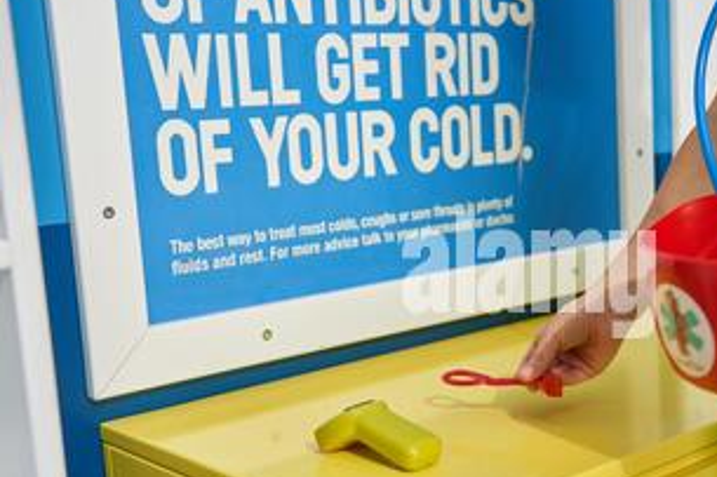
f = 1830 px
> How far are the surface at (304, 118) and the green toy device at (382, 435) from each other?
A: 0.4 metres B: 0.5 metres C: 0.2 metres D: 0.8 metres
A
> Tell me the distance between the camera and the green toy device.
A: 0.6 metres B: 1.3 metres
B
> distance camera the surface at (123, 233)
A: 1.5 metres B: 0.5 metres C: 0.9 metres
A
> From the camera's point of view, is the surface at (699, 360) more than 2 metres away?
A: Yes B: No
B
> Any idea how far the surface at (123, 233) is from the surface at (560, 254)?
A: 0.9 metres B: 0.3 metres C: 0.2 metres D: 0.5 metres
D
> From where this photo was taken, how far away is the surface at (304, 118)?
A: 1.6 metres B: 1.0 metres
A
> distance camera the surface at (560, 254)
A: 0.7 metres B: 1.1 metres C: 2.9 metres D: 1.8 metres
D
